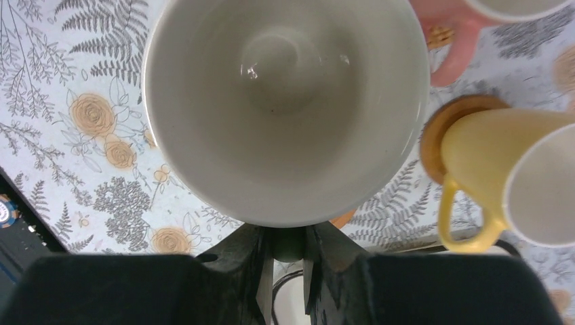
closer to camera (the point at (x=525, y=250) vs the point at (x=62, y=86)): the point at (x=62, y=86)
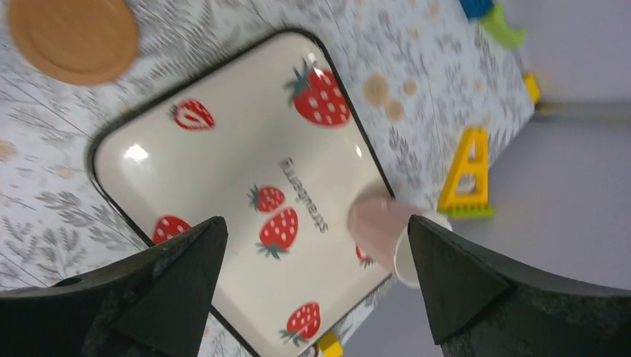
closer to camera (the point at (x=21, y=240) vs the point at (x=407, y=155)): the point at (x=21, y=240)
